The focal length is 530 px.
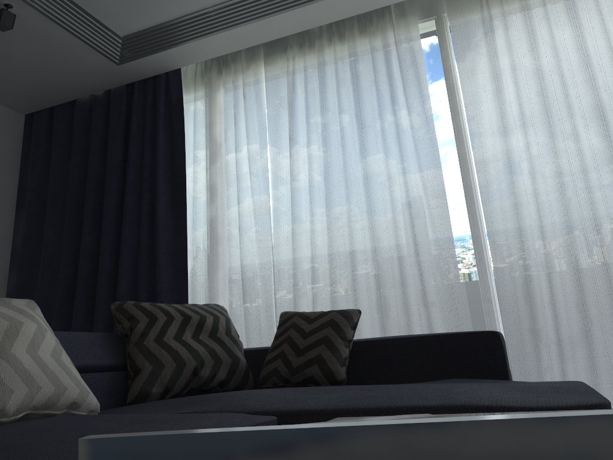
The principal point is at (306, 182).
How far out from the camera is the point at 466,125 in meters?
3.26

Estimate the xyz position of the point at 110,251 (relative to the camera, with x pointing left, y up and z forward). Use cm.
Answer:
(138, -48, 372)

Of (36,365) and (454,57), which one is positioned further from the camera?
(454,57)

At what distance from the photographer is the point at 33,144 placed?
4296mm

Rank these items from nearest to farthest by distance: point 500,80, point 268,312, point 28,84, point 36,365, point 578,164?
point 36,365 → point 578,164 → point 500,80 → point 268,312 → point 28,84

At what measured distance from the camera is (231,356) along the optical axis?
92.4 inches

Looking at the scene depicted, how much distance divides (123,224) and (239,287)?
39.1 inches

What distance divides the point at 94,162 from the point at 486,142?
2.81 meters

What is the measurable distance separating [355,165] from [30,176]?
265 centimetres

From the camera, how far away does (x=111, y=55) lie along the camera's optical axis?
12.1 ft

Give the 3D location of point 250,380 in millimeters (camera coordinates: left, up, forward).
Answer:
(251, -888, 2376)

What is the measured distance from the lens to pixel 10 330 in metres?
1.52

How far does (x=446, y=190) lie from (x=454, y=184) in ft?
0.19

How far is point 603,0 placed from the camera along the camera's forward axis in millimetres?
2960

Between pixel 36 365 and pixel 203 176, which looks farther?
pixel 203 176

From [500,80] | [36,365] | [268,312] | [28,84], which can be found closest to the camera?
[36,365]

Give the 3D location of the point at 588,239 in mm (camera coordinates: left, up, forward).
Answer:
(-1414, -286, 2654)

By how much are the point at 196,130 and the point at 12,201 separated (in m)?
1.67

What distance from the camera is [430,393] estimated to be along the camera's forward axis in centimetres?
153

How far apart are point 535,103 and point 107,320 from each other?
3.04 meters

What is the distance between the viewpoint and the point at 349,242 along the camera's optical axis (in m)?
3.16

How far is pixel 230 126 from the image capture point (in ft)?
12.3

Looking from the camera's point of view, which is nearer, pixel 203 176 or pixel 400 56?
pixel 400 56
